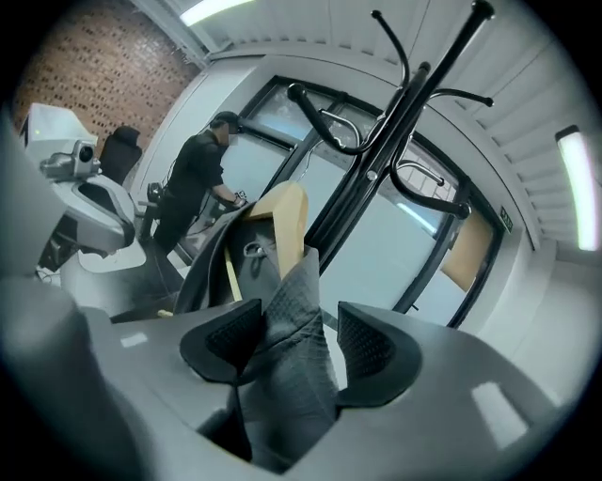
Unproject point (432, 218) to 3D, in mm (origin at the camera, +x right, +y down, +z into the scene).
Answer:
(1255, -176, 1070)

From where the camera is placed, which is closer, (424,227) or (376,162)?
(376,162)

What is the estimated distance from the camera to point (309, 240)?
0.592 feet

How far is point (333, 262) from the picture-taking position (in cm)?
124.5

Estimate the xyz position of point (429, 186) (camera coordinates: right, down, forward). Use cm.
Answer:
(125.2, -49.3, 106.4)

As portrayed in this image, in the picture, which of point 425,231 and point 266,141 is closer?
point 425,231

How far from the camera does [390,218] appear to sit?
114.1cm

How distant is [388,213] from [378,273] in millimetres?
551

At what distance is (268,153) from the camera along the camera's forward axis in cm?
126.8

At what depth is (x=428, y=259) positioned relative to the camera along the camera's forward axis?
106.7 centimetres

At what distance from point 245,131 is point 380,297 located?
2199 mm

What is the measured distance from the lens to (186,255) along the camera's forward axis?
5.057 feet

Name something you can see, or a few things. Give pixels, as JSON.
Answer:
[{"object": "hanger", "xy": [287, 221]}]

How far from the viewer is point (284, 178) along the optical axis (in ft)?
4.09

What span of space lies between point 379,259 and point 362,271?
0.620ft

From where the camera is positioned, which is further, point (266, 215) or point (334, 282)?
point (334, 282)

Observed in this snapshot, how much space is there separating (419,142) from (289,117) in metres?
1.38

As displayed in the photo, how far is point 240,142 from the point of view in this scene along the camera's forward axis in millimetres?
1320
